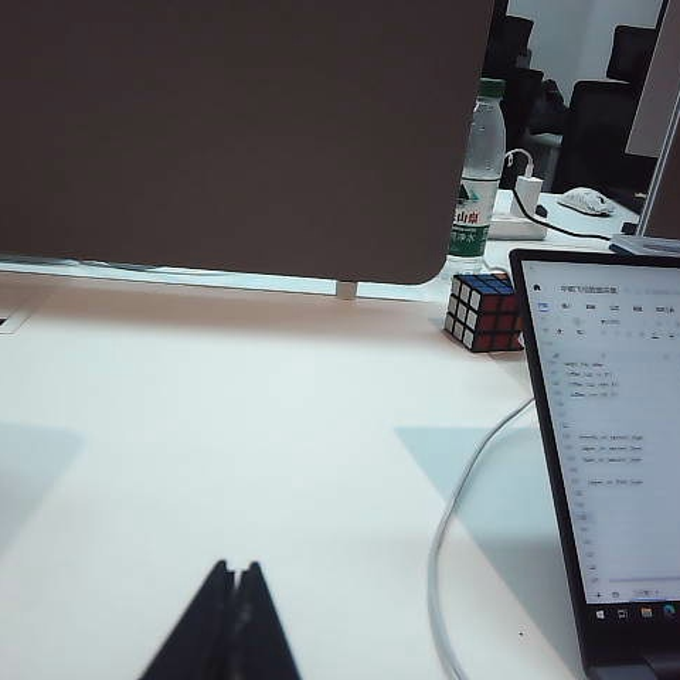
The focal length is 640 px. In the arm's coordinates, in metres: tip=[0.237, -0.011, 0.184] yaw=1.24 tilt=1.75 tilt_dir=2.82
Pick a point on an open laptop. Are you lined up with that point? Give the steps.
Open laptop: at (646, 454)
Going straight down, the gripper lands: below the image
Error right in the image ≈ 0.179 m
Error up in the image ≈ 0.195 m
Image right, in the arm's axes = (cos(yaw), sin(yaw)) = (cos(1.24), sin(1.24)) = (0.325, 0.946)
Image up, in the arm's axes = (-sin(yaw), cos(yaw)) = (-0.946, 0.325)
Move = error right × image right + error up × image up = 0.179 × (0.325, 0.946) + 0.195 × (-0.946, 0.325) = (-0.126, 0.233) m
Target = tip + move = (0.237, -0.011) + (-0.126, 0.233) = (0.111, 0.222) m
Length of the move = √((-0.126)² + 0.233²) = 0.265 m
Lined up (within 0.02 m)? 0.265 ≥ 0.02, so no
